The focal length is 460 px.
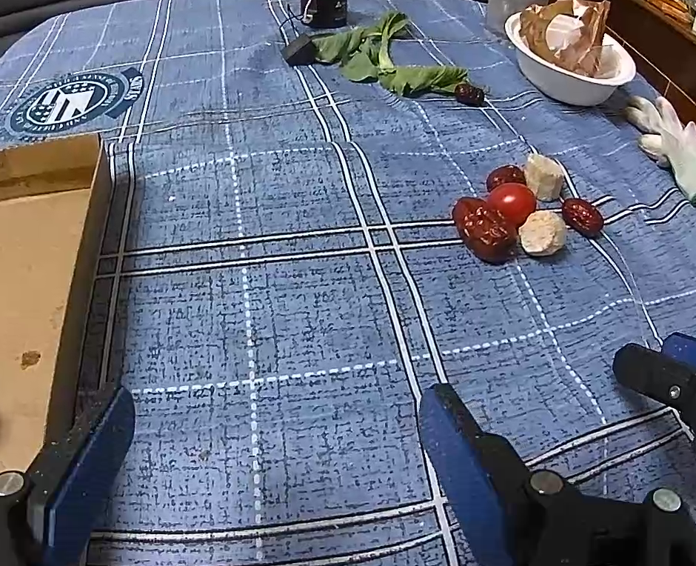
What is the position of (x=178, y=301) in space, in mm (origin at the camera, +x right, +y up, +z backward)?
(-84, -9, -216)

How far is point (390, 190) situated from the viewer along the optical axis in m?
0.285

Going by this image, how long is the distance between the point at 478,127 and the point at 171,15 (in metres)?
0.437

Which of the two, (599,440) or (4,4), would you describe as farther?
(4,4)

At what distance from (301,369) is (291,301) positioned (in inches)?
1.50

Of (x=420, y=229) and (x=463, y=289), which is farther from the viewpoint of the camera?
(x=420, y=229)

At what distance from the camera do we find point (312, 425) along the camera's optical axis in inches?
7.18

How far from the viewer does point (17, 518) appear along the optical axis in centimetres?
5.7

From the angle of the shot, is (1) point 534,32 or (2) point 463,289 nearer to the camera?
(2) point 463,289

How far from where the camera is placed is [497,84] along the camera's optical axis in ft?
1.344

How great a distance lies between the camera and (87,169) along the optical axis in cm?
25.2

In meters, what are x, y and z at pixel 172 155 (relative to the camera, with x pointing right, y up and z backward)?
(-0.121, 0.090, -0.294)

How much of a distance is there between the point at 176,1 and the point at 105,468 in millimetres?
660

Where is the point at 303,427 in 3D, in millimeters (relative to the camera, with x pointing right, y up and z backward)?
(-17, -60, -182)

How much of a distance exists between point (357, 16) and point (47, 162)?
424mm

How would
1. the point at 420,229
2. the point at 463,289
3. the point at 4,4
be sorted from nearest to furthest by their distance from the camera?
the point at 463,289, the point at 420,229, the point at 4,4

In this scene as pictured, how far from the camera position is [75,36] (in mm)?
445

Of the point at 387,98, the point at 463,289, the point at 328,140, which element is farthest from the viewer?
the point at 387,98

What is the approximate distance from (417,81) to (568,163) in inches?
5.83

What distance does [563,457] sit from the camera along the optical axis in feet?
0.589

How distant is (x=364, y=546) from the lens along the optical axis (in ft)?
0.501

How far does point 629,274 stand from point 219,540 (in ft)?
0.907

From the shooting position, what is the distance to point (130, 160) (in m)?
0.286
